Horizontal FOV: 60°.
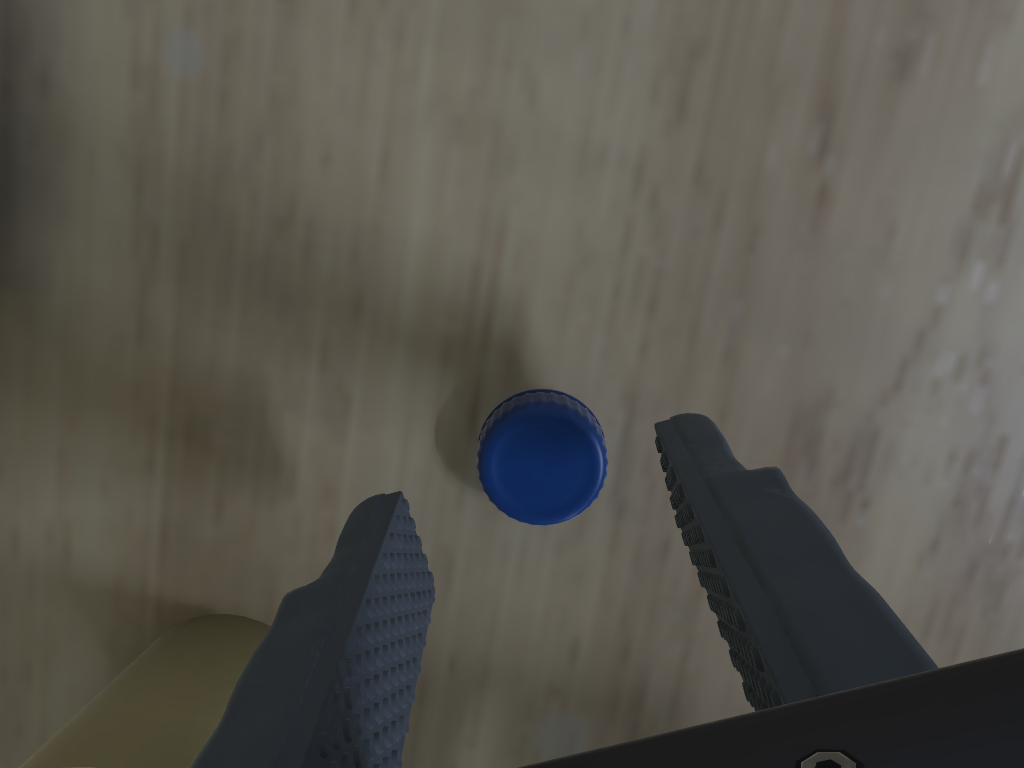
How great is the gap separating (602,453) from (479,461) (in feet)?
0.09

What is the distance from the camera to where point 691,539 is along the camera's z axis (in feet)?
0.49

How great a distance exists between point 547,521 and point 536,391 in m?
0.03

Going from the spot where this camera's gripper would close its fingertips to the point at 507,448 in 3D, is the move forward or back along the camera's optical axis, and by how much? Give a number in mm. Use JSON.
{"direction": "forward", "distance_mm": 23}

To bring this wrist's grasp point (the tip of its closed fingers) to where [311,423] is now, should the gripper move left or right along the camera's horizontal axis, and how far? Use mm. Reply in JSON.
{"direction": "left", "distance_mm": 55}

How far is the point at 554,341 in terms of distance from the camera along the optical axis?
0.21 metres

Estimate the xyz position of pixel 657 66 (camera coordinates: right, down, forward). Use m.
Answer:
(0.032, -0.070, 0.198)

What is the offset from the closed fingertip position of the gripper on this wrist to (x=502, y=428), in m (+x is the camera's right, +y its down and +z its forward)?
(-0.008, -0.015, 0.021)

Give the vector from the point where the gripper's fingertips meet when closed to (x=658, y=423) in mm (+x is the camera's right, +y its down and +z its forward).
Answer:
(23, -18, -7)

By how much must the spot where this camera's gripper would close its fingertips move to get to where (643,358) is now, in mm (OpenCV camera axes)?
(25, -32, 30)

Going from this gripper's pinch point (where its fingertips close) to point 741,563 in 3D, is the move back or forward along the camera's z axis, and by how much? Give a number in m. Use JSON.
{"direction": "back", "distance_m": 0.068}

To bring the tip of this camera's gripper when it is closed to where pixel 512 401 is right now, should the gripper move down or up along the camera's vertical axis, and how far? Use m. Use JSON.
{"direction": "up", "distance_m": 0.022}

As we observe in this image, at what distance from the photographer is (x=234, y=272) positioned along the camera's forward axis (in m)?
0.21

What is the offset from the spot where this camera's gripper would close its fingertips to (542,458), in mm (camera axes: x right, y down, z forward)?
(1, -8, 23)

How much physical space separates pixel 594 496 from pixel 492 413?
0.03m

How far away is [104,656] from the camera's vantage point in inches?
9.29

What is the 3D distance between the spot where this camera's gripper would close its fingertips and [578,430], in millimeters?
28

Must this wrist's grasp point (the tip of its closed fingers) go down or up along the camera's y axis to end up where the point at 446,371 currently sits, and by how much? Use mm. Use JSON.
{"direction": "up", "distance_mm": 29}

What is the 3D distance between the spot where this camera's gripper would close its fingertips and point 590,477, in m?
0.03

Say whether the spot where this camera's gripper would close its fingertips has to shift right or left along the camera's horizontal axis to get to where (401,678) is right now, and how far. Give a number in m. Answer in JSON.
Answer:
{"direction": "left", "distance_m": 0.024}
